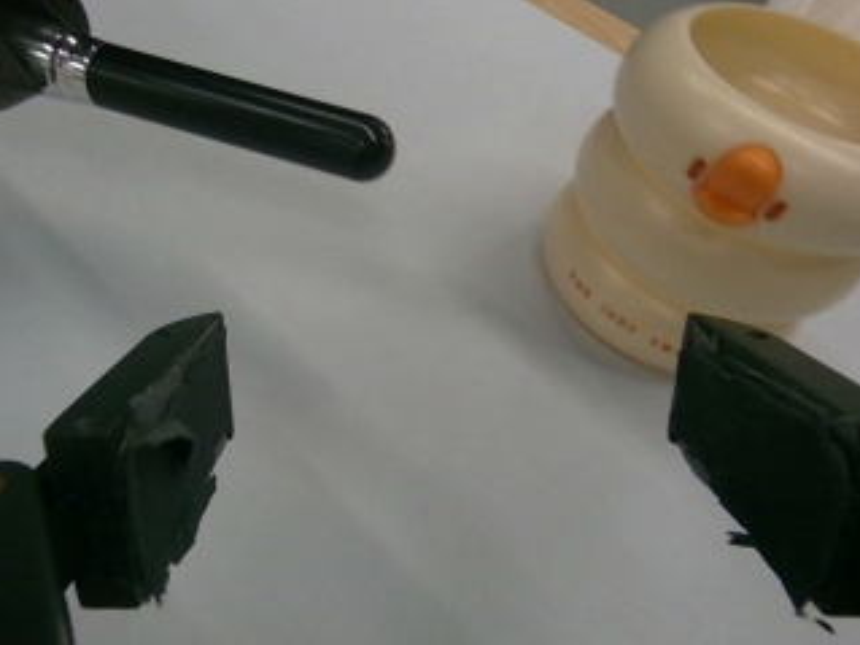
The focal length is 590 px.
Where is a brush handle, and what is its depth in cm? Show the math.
Location: (319, 136)
Edge pixels: (86, 71), (393, 155)
Apparent size = √((393 - 86)² + (155 - 71)²) = 318 px
Physical size ≈ 8.0 cm
Distance = focal length · physical size / apparent size = 590 · 8.0 / 318 = 14.8 cm
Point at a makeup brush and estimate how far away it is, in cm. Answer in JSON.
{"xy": [4, 49], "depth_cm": 14.1}
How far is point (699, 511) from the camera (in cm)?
19.1
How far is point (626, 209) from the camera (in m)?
0.187
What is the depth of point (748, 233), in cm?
16.3
